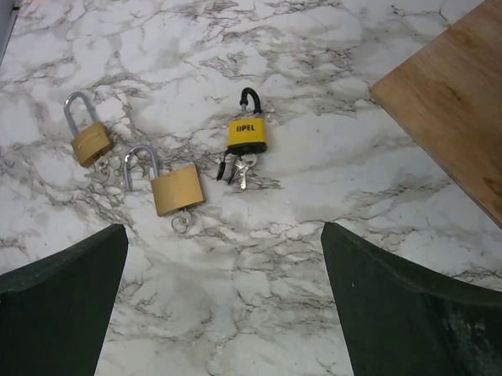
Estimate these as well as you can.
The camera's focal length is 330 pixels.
[request] How far laterally do the gripper fingers have to travel to be aligned with the yellow padlock at (248,134)? In meters, please.
[reply] right: 0.021 meters
[request] From the tips of the fingers, how far forward along the approach axis is the yellow padlock at (248,134)? In meters, please.
[reply] 0.224 meters
[request] which way to nudge the arm for the wooden board at (455,102), left or right
[reply] right
[request] Which way to the long-shackle brass padlock at (91,142) from the tool tip, left or right?
[reply] left
[request] Need depth of the long-shackle brass padlock at (91,142) from the camera. In meters, please.
[reply] 0.479 meters
